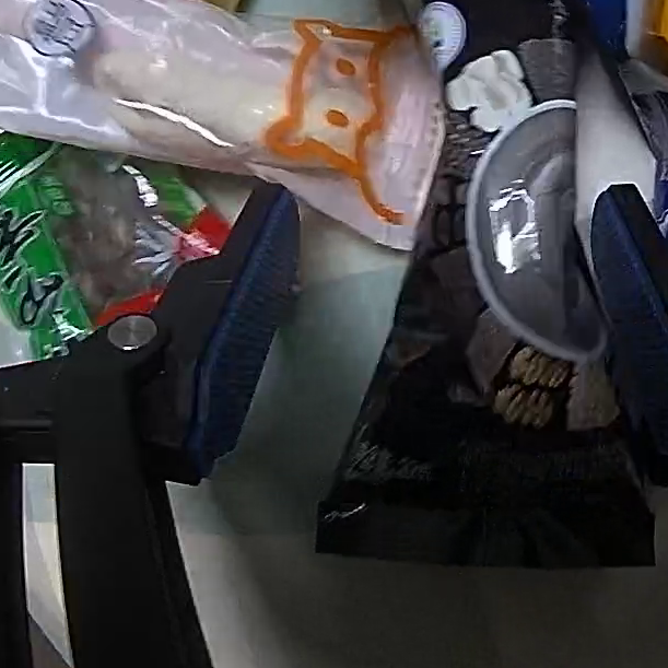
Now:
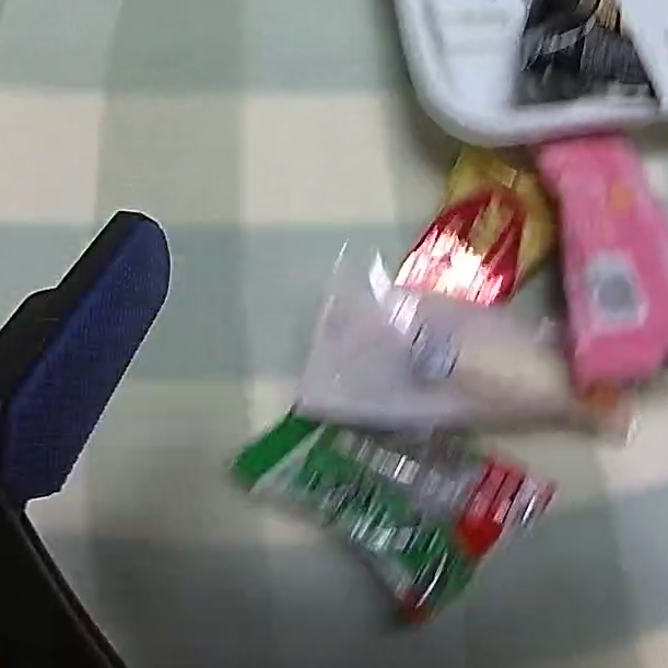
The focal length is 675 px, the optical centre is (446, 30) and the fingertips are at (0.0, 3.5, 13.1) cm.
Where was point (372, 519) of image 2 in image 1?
[15, 269]
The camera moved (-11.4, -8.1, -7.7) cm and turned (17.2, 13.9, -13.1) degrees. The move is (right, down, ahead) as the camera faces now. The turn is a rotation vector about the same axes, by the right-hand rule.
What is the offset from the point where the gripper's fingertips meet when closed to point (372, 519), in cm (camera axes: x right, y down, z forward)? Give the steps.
Same point in image 1: (15, 269)
Lens distortion: too large to triangulate
Depth by eye: about 16.1 cm
Right of the camera: about -2.2 cm
Down from the camera: about 14.6 cm
From the fingertips = (right, down, depth) - fingertips = (-2.2, 14.6, 16.1) - (0.0, 3.5, 13.1) = (-2.2, 11.1, 3.0) cm
Between the fingers? no
